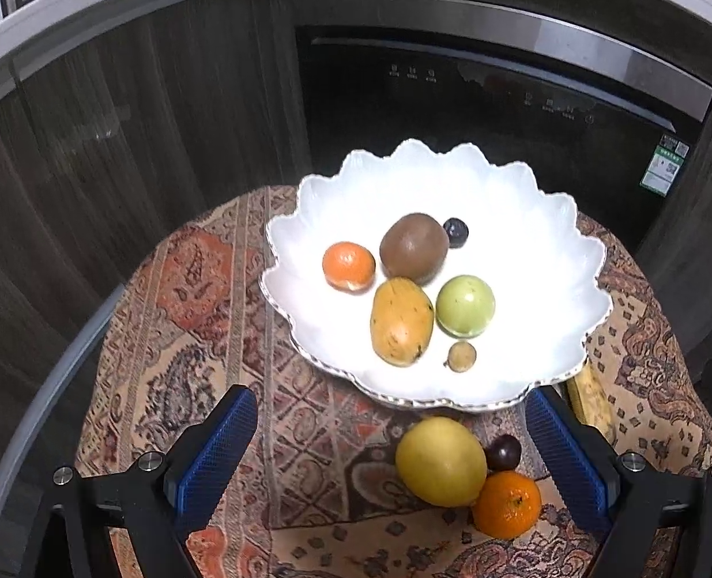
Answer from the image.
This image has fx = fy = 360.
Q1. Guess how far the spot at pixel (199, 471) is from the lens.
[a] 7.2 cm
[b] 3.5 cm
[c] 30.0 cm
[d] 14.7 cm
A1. [a] 7.2 cm

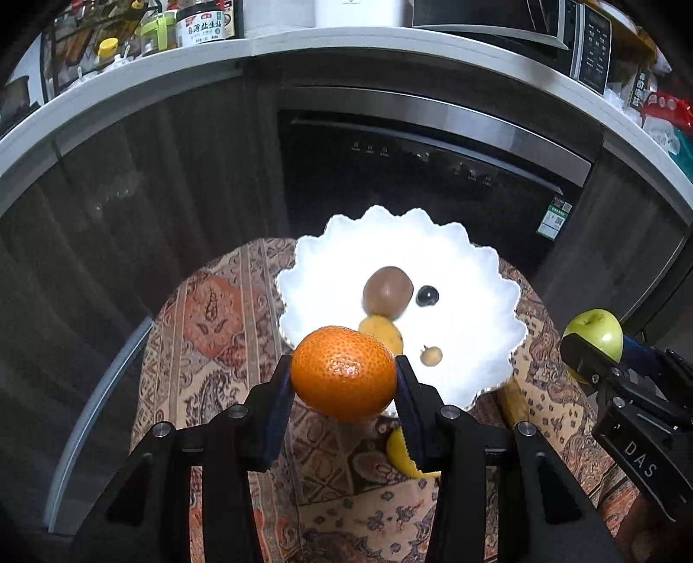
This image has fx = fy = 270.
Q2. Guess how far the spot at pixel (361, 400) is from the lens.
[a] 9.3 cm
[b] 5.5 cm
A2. [a] 9.3 cm

